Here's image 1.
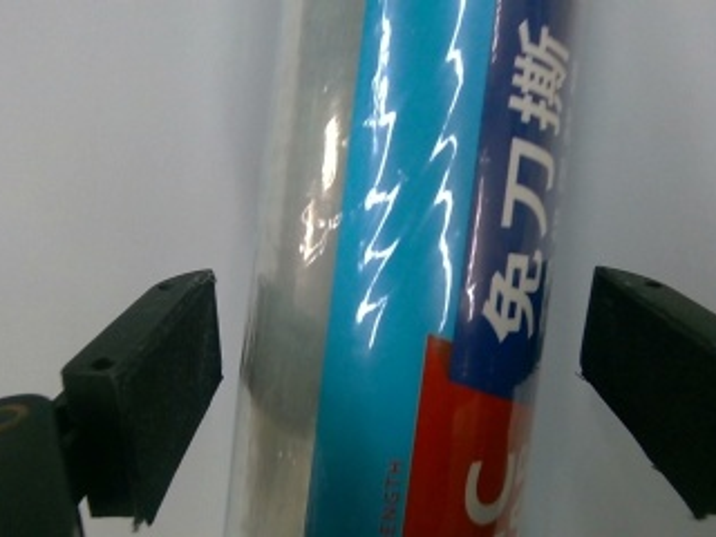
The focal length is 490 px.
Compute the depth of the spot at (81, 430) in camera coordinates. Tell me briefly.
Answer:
2.5 inches or so.
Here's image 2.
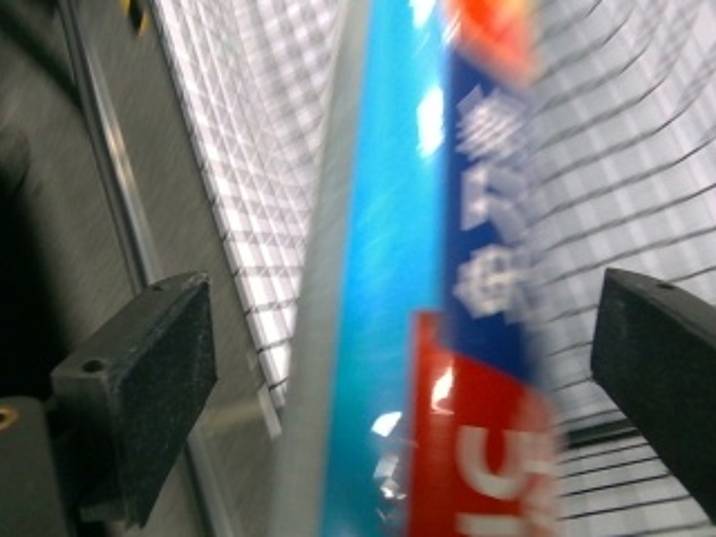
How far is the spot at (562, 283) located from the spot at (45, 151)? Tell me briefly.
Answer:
Estimated: 53.0 inches.
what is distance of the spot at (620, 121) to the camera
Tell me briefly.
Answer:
7.0 inches from the camera.
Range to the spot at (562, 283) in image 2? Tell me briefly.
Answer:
Roughly 7.2 inches from the viewpoint.
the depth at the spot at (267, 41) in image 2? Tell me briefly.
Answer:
9.4 inches or so.
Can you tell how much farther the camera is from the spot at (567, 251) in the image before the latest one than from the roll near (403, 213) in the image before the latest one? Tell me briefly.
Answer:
1.9 inches behind.
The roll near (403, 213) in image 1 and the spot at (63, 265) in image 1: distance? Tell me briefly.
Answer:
Approximately 4.8 inches.
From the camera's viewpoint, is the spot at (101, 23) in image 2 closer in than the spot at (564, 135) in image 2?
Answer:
No
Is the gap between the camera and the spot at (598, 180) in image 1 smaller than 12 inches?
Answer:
Yes
